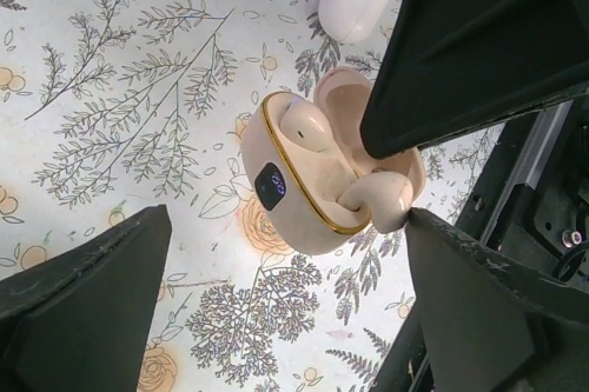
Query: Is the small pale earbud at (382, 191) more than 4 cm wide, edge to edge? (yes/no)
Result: no
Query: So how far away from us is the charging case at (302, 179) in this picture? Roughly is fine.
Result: about 0.15 m
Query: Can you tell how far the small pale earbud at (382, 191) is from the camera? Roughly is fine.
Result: about 0.15 m
